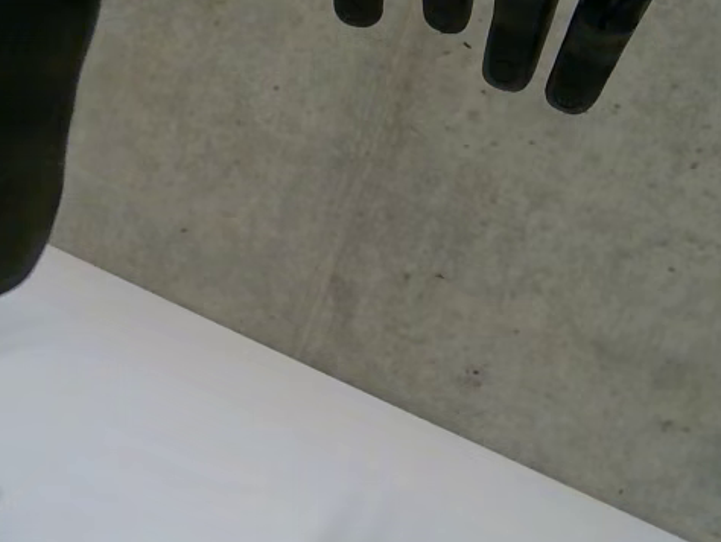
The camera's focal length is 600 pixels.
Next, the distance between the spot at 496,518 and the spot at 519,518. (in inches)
1.1 inches
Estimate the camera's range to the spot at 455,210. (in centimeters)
69.5 centimeters
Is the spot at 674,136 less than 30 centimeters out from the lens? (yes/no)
No
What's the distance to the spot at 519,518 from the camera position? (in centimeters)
60.2 centimeters
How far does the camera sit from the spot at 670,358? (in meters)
0.647 meters
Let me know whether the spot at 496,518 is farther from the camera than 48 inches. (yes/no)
No
